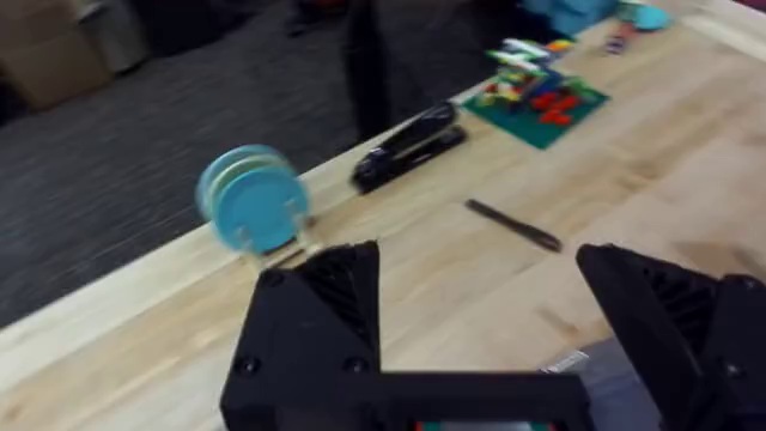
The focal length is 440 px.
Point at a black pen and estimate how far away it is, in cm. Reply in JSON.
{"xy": [515, 224], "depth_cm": 53.5}
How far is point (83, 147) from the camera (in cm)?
232.9
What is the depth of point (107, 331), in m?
0.525
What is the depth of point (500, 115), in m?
0.673
